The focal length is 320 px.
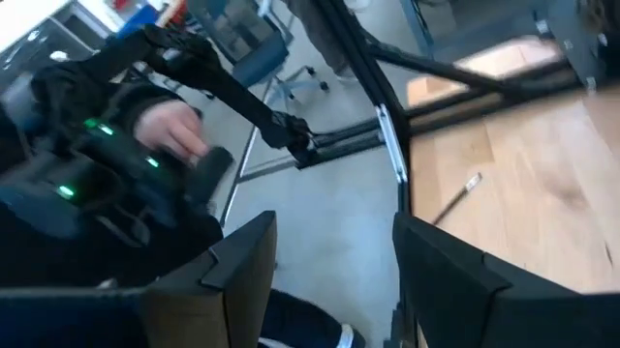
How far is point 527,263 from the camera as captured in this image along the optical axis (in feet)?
1.378

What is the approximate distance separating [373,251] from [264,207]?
0.923 metres

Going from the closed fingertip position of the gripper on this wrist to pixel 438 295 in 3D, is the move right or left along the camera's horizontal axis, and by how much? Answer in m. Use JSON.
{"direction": "right", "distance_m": 0.022}

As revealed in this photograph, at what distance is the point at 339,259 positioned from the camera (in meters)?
1.591

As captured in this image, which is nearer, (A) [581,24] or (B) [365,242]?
(A) [581,24]

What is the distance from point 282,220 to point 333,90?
1192mm

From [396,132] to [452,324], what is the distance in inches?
23.73

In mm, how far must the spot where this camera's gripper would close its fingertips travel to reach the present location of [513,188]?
489

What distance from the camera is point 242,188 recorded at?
8.162ft

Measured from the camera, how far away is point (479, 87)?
1.820 feet

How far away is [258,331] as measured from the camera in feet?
0.281

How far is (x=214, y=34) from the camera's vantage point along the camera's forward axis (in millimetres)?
2690

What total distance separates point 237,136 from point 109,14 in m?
3.141

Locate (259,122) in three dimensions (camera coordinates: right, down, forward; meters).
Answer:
(-0.110, -0.111, 0.703)

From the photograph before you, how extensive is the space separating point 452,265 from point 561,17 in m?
0.755

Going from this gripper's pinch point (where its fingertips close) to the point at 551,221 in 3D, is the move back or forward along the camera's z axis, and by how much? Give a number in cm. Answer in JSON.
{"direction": "forward", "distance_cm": 32.2}

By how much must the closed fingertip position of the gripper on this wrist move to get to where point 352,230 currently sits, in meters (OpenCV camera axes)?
(0.219, 0.288, 1.539)

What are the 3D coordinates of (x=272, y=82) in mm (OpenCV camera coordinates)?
(-339, -852, 2994)

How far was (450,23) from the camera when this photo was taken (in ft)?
5.927

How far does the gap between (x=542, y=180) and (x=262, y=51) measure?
7.890 ft

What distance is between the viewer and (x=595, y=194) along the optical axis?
42.2 centimetres

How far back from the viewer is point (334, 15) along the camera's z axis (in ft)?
1.597

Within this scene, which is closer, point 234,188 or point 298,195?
point 298,195

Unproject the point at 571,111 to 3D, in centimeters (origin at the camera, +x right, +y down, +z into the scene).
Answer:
(42.6, -9.8, 50.5)

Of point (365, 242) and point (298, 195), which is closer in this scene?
point (365, 242)

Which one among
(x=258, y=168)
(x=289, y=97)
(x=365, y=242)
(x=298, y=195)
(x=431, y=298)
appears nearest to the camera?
(x=431, y=298)

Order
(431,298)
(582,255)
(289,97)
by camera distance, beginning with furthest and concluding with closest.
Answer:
(289,97) > (582,255) > (431,298)
